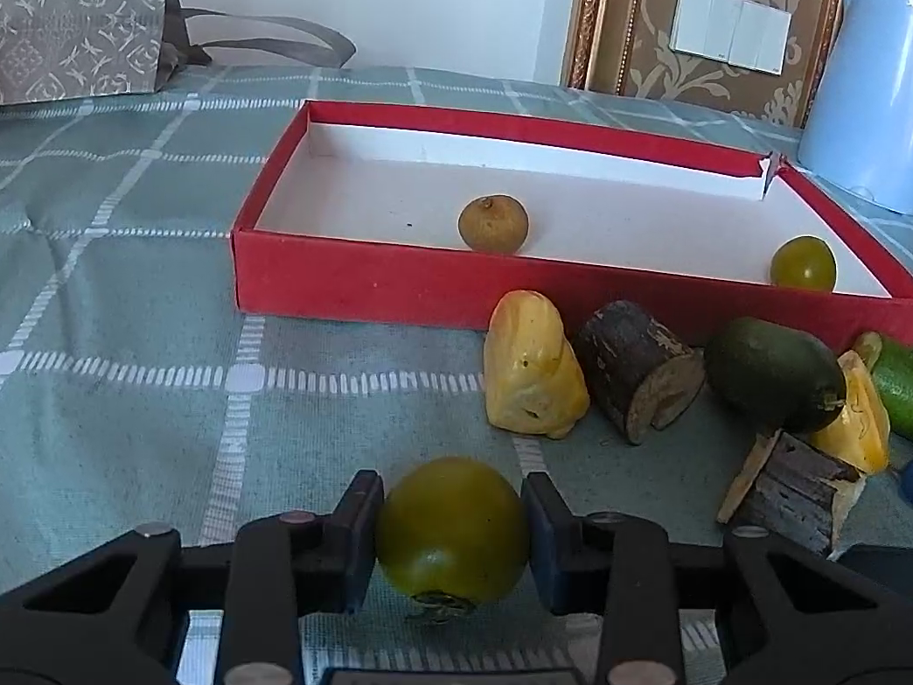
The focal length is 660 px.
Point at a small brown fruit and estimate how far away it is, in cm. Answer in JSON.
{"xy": [494, 223], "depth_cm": 27.4}
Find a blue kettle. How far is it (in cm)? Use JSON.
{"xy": [883, 117], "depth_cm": 48.6}
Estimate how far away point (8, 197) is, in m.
0.297
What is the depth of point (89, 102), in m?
0.440
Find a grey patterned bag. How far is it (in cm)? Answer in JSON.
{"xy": [43, 26], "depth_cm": 40.3}
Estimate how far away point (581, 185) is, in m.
0.385
